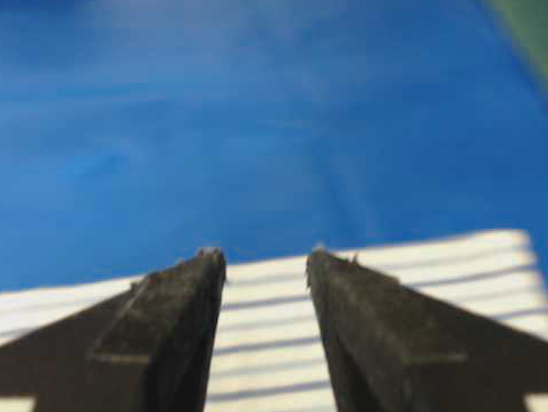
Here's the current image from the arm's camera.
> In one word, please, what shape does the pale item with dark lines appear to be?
Rectangular
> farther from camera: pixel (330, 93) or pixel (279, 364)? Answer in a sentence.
Checking pixel (330, 93) against pixel (279, 364), the farther from the camera turns out to be pixel (330, 93).
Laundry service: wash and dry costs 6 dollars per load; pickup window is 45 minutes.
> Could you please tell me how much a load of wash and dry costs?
6 dollars
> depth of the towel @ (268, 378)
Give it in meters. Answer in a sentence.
The distance from the camera to the towel @ (268, 378) is 0.377 metres.
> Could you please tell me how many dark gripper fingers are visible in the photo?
Two gripper fingers
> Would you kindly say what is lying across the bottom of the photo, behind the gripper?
A striped cloth
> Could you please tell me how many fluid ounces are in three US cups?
Three US cups equal 24 US fluid ounces.
